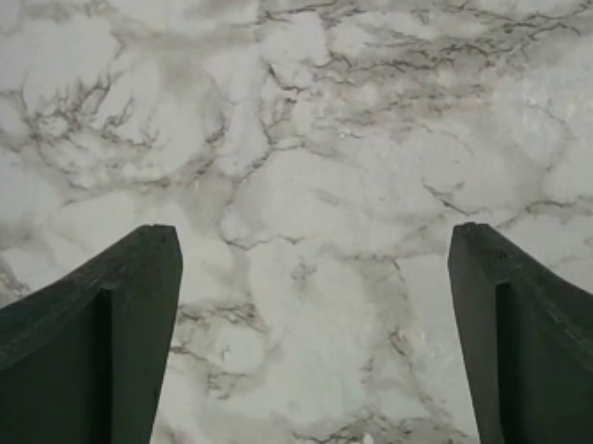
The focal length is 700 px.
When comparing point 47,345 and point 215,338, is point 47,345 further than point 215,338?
No

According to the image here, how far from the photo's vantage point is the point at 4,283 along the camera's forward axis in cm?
51.6

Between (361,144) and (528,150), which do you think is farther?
(361,144)

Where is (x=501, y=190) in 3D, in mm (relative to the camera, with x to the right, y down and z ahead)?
(88, -13, 296)

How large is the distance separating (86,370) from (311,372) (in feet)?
0.871

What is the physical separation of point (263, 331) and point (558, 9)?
216 millimetres

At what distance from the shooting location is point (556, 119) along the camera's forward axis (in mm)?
280

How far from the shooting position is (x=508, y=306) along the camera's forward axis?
10.3cm

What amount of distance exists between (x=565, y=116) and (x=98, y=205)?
295mm

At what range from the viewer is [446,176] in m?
0.310

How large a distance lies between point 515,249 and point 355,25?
0.238 metres

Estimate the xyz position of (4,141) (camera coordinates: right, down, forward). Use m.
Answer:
(-0.211, -0.059, 0.515)

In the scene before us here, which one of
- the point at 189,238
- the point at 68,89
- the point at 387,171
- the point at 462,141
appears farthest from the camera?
the point at 68,89

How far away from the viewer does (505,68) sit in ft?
0.958

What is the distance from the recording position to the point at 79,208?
46.5 centimetres

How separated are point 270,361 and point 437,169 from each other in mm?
137

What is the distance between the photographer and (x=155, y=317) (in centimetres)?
13.5

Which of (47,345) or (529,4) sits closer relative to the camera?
(47,345)

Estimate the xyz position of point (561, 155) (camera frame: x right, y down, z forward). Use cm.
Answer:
(10.9, -2.7, 27.9)

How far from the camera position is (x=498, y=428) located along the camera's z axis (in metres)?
0.113

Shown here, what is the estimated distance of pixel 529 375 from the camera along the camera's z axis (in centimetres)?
9.2

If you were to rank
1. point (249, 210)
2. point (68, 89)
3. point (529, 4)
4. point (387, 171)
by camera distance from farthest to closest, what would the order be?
point (68, 89) → point (249, 210) → point (387, 171) → point (529, 4)

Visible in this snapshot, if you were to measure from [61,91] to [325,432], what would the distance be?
0.936 ft
